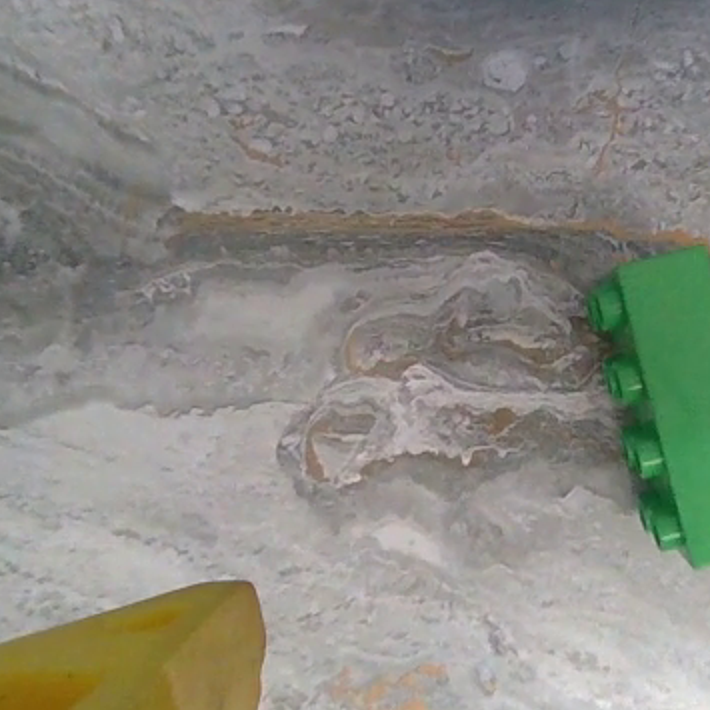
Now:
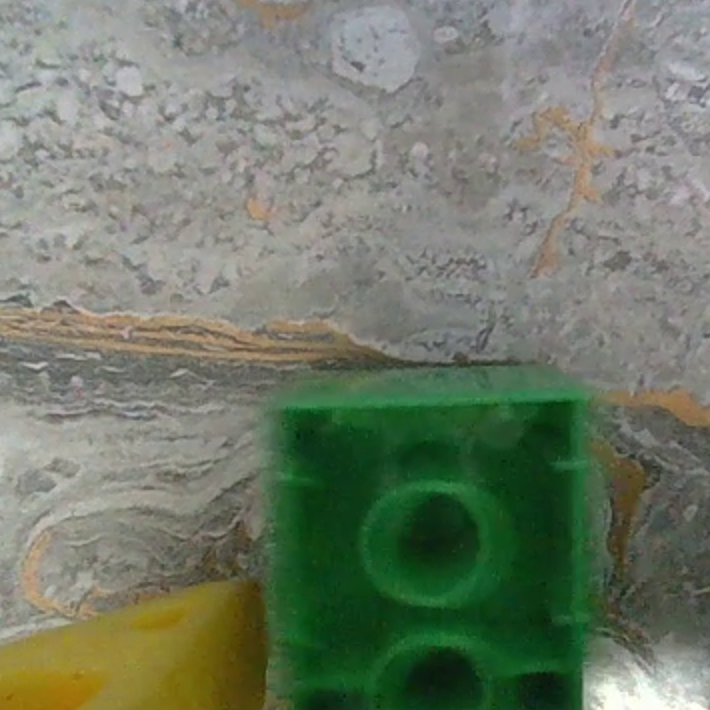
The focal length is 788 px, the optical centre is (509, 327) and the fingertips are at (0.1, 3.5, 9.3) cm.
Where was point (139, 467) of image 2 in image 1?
[401, 292]
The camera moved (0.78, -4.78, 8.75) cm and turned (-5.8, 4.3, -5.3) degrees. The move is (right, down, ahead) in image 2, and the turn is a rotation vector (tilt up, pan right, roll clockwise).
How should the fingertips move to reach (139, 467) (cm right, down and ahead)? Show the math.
Match in image 1: (401, 292)
Lens distortion: small
Without the rotation = (401, 292) rotated by (5.8, -4.3, 5.3) degrees = (346, 198)
Disparity in y = 198 − 467 = -269 px
Pixels from centre = 198 − 327 = -129 px
Depth = (focal length × move down − pixels from centre × move ahead) / disparity = (788 × (-4.78) − (-129) × 8.75) / (-269) = (-3766.64 − (-1128.75)) / (-269) = -2637.89 / (-269) = 9.8 cm
Right of the camera = (x − centre x) × depth / focal length = (139 − 509) × 9.8 / 788 = -4.6 cm
Down from the camera = (y − centre y) × depth / focal length = (467 − 327) × 9.8 / 788 = 1.7 cm
Offset = (right, down, depth) − fingertips = (-4.6, 1.7, 9.8) − (0.1, 3.5, 9.3) = (-4.7, -1.8, 0.5) cm
Would closing now pinch that exact spot? maybe
